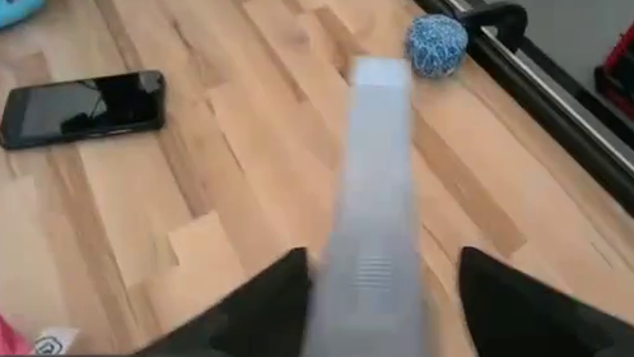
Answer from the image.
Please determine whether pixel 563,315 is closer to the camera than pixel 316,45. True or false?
True.
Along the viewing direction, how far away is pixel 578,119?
15.2 inches.
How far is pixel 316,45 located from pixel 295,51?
1.0 inches.
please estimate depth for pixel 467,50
18.0 inches.
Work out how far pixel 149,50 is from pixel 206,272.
10.8 inches.
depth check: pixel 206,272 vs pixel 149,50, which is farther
Pixel 149,50.
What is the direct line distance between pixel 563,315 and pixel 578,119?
15.6 inches.
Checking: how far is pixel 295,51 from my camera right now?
18.4 inches.
